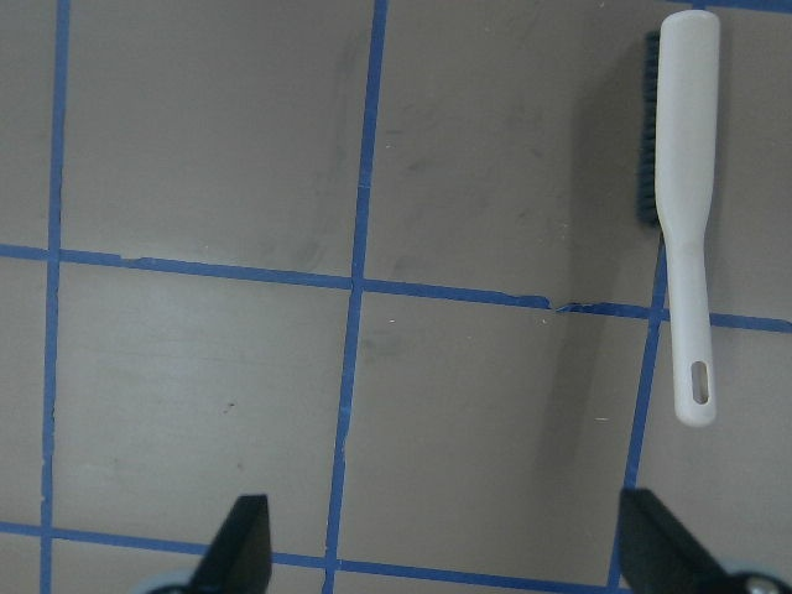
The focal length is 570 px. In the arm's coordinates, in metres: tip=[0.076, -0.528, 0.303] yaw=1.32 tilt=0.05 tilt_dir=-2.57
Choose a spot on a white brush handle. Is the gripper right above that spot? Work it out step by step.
White brush handle: at (691, 31)
Where the gripper would land: (428, 346)
Error right in the image ~ 0.177 m
Error up in the image ~ 0.218 m
Image right, in the arm's axes = (cos(yaw), sin(yaw)) = (cos(1.32), sin(1.32)) = (0.248, 0.969)
Image up, in the arm's axes = (-sin(yaw), cos(yaw)) = (-0.969, 0.248)
Move = error right * image right + error up * image up = 0.177 * (0.248, 0.969) + 0.218 * (-0.969, 0.248) = (-0.167, 0.226) m
Goal = tip + move = (0.076, -0.528) + (-0.167, 0.226) = (-0.091, -0.302) m
Length of the move = sqrt((-0.167)**2 + 0.226**2) = 0.281 m
Lined up (within 0.02 m)? 0.281 >= 0.02, so no
